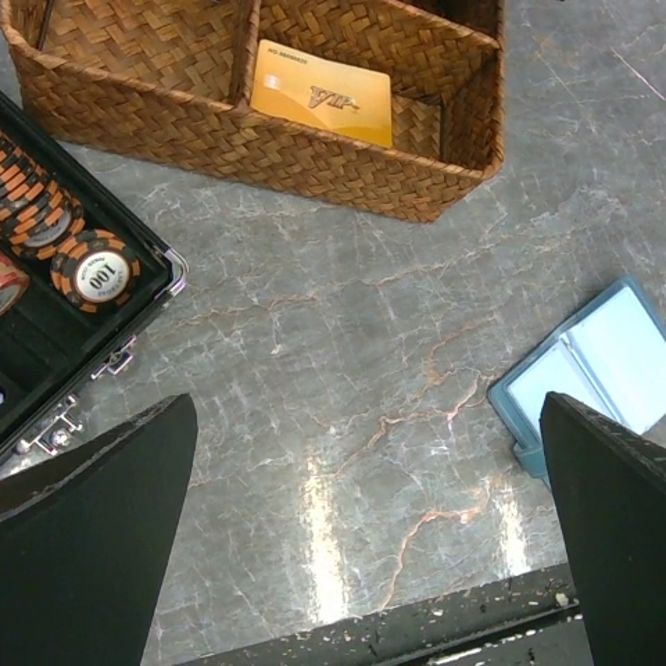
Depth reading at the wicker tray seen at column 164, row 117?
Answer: approximately 30.0 cm
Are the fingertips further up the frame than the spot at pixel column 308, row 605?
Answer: yes
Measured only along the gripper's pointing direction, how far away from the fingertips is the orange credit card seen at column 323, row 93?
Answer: approximately 27.4 cm
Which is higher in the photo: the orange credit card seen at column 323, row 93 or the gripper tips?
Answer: the orange credit card seen at column 323, row 93
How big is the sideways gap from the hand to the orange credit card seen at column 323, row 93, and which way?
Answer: left: 2.9 cm
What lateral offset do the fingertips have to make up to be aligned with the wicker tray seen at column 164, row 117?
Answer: left: 10.3 cm
